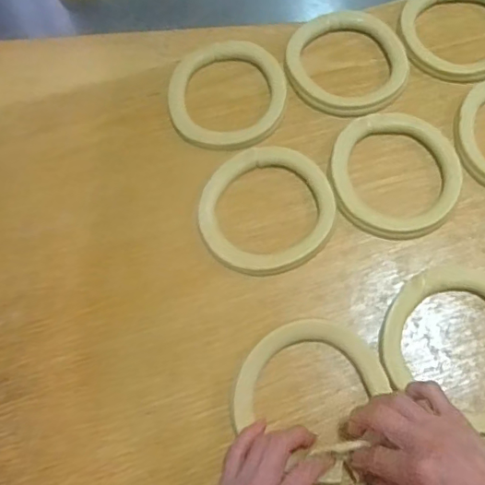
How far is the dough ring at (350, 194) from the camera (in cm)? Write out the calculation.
Edge pixels: (329, 176), (463, 176)
Real size ≈ 14.6 cm
Apparent size = 463 - 329 = 134 px
Focal length ≈ 510 px
Distance = focal length * real size / apparent size = 510 * 14.6 / 134 = 55.6 cm
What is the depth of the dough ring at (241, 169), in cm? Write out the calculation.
Edge pixels: (197, 210), (336, 210)
Real size ≈ 15.0 cm
Apparent size = 336 - 197 = 139 px
Distance = focal length * real size / apparent size = 510 * 15.0 / 139 = 55.0 cm
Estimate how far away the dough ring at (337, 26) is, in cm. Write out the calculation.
Edge pixels: (285, 64), (409, 64)
Real size ≈ 15.2 cm
Apparent size = 409 - 285 = 124 px
Distance = focal length * real size / apparent size = 510 * 15.2 / 124 = 62.5 cm
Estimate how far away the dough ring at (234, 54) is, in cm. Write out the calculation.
Edge pixels: (167, 94), (287, 93)
Real size ≈ 14.5 cm
Apparent size = sqrt((287 - 167)^2 + (94 - 93)^2) = 120 px
Distance = focal length * real size / apparent size = 510 * 14.5 / 120 = 61.6 cm
